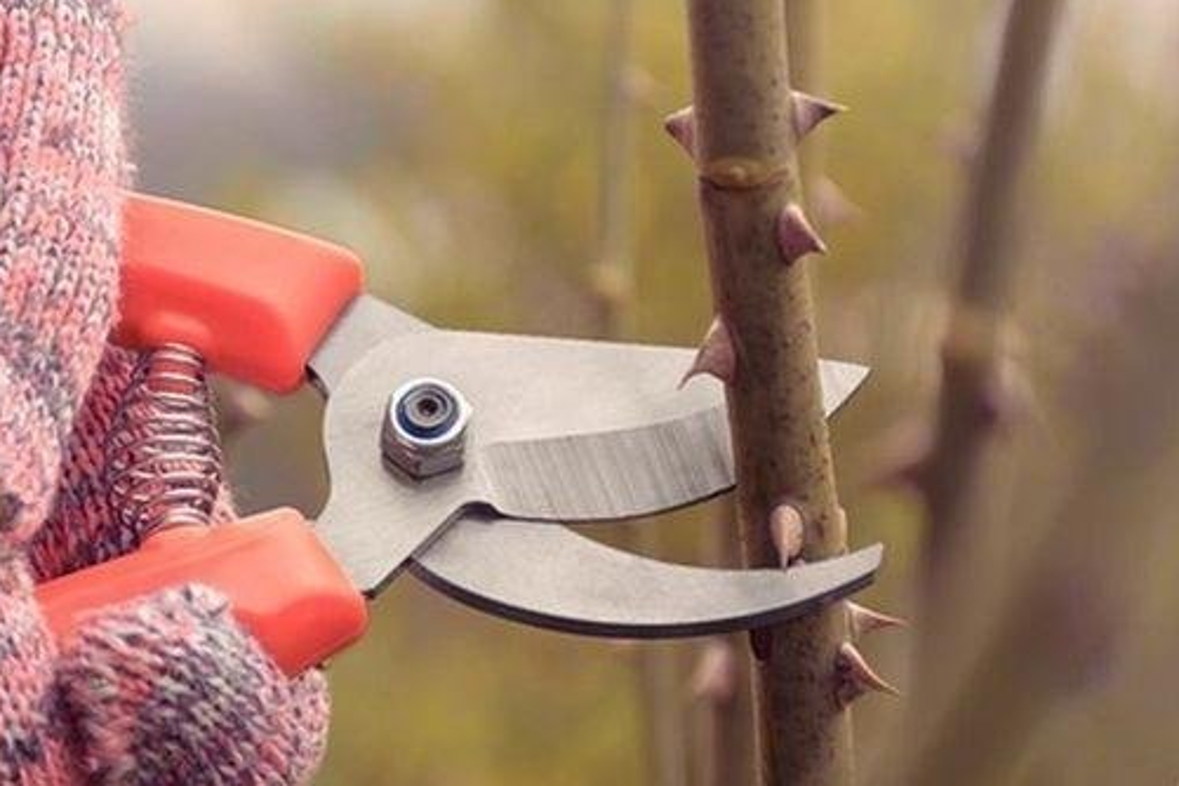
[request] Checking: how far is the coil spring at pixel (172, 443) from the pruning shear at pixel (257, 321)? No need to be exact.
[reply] 20 millimetres
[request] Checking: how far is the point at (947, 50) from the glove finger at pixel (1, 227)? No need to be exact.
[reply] 252 millimetres
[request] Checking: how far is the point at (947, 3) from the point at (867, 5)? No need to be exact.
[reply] 20 millimetres
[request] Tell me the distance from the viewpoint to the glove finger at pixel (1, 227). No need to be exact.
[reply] 510 millimetres
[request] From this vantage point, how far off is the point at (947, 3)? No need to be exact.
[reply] 715 millimetres
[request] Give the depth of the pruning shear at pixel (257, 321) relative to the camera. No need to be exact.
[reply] 541 millimetres
